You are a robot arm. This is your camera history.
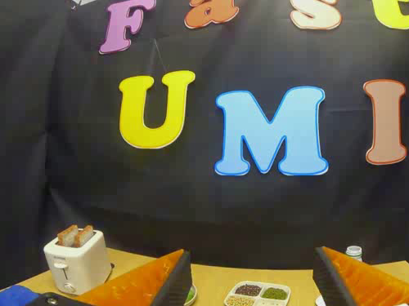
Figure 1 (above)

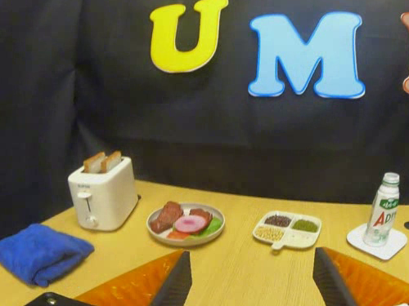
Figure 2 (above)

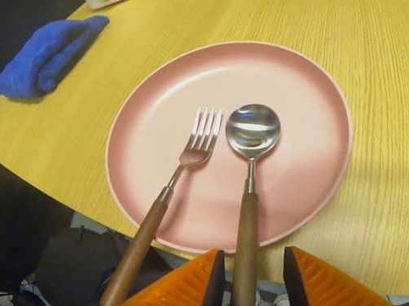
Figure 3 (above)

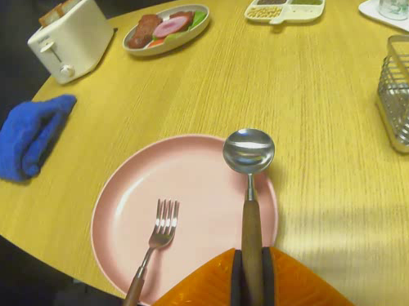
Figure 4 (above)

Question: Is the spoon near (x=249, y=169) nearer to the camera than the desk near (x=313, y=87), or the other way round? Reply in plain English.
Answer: Of the desk near (x=313, y=87) and the spoon near (x=249, y=169), nearest the camera position is the spoon.

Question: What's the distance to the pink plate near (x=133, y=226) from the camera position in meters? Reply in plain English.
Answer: Seen from the camera, the pink plate near (x=133, y=226) lies at a depth of 0.284 meters.

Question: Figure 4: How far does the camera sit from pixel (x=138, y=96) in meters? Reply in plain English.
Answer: The distance from the camera to pixel (x=138, y=96) is 0.438 meters.

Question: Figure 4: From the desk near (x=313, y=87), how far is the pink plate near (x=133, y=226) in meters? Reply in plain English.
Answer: Taking depth into account, the desk near (x=313, y=87) and the pink plate near (x=133, y=226) are 0.295 meters apart.

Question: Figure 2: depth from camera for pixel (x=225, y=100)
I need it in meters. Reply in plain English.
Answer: As far as I can tell, pixel (x=225, y=100) is 0.858 meters from the camera.

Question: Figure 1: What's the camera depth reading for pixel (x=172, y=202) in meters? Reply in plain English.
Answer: Pixel (x=172, y=202) has a depth from the camera of 0.917 meters.

